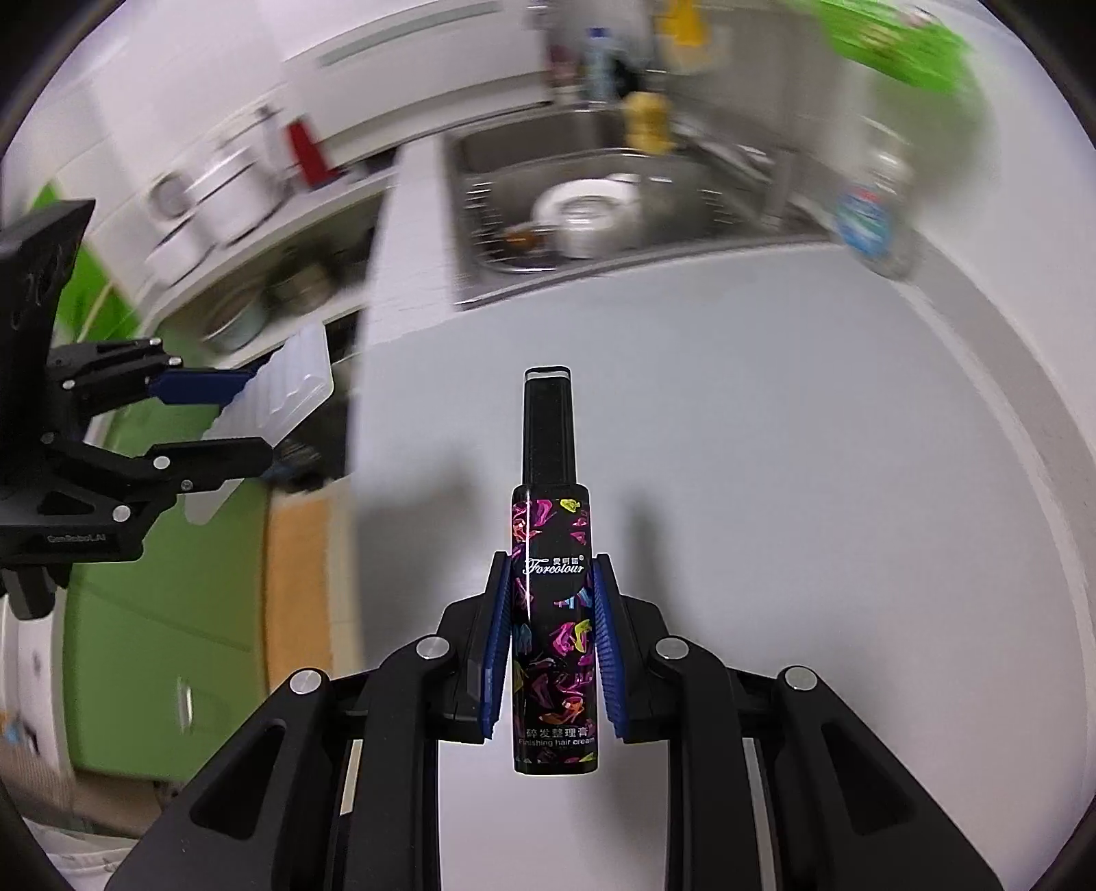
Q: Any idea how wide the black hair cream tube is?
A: 2.2 centimetres
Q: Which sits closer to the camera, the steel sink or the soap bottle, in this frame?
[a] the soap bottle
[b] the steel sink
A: a
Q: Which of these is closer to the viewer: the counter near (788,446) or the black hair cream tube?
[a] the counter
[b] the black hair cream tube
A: b
